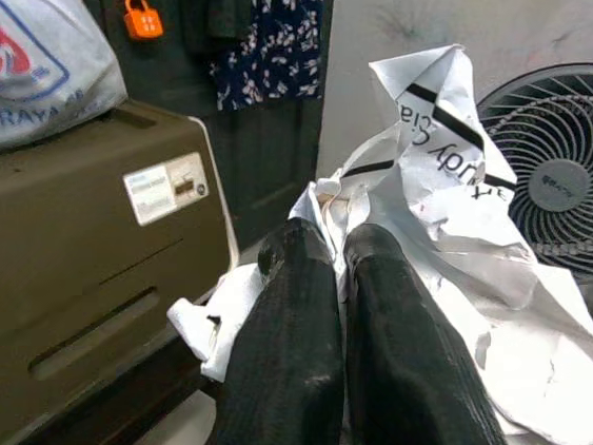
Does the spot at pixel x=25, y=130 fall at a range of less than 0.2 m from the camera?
No
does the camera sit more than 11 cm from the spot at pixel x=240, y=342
No
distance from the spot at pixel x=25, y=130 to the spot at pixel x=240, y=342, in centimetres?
45.9 cm
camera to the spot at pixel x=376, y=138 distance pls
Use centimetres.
11.3 cm
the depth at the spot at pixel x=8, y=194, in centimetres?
33.8 cm
